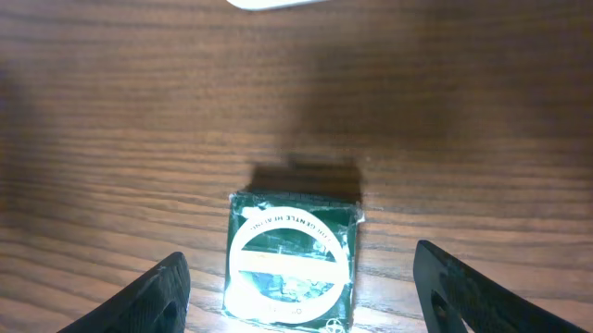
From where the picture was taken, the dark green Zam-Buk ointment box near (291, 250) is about 12.9 centimetres away.
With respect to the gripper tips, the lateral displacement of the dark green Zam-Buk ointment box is 0.1 centimetres left.
